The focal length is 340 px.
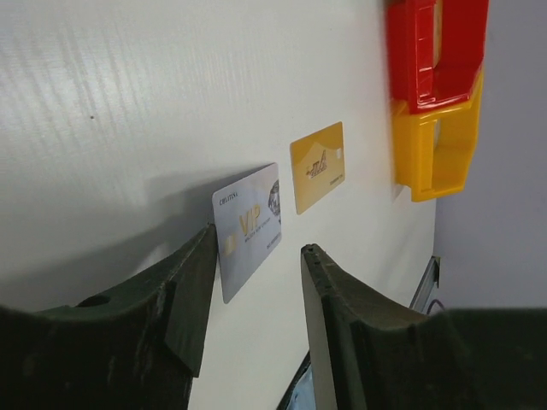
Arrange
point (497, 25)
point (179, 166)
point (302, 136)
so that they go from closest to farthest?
point (179, 166) < point (302, 136) < point (497, 25)

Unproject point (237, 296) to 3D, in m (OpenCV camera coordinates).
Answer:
(-0.023, 0.052, 0.199)

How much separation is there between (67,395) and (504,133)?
783 mm

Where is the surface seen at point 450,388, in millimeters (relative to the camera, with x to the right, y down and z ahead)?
(18, 18, 34)

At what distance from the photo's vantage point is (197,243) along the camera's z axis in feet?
0.443

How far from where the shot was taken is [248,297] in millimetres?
208

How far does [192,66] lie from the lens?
0.151 m

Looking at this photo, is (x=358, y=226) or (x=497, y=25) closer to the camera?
(x=358, y=226)

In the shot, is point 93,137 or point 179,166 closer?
point 93,137

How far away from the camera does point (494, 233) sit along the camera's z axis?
72.7 cm

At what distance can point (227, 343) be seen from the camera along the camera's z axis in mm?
196

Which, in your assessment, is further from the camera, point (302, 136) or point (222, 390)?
point (302, 136)

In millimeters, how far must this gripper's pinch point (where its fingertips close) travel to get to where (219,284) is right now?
49

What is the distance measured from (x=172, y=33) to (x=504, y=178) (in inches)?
29.13

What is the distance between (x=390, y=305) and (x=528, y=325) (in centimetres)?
4.7

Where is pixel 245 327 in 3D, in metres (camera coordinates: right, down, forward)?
(-0.019, 0.074, 0.209)

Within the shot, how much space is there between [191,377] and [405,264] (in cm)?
52.4

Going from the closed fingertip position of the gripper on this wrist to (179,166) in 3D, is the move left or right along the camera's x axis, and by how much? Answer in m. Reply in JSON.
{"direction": "left", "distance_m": 0.038}

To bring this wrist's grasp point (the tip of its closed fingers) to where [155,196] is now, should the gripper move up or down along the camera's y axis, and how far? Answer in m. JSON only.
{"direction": "up", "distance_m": 0.024}

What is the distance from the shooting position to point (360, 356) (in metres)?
0.055

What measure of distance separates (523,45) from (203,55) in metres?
0.666

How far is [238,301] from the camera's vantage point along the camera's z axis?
0.200m

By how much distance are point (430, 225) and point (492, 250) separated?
160mm

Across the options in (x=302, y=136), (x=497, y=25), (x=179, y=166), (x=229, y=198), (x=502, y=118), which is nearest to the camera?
(x=179, y=166)

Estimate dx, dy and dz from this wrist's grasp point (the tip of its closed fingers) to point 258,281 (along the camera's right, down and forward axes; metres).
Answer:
(-0.005, 0.028, 0.065)

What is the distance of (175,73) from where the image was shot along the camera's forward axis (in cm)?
14.4

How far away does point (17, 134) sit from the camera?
0.328ft
